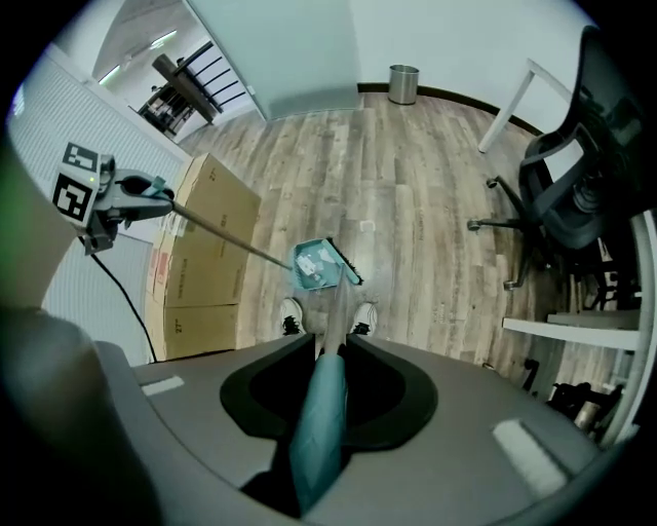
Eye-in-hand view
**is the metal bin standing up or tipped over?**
standing upright

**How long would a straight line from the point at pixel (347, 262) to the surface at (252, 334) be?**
~675 mm.

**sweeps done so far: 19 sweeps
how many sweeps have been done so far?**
19 sweeps

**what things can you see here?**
teal dustpan, cardboard boxes, metal bin, black office chair, white shoes, gripper with black and white markers

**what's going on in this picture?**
a wide fisheye view looks down at a wood-look floor where a teal dustpan with some scraps in it sits near someone's white shoes, with furniture and other items around the room.

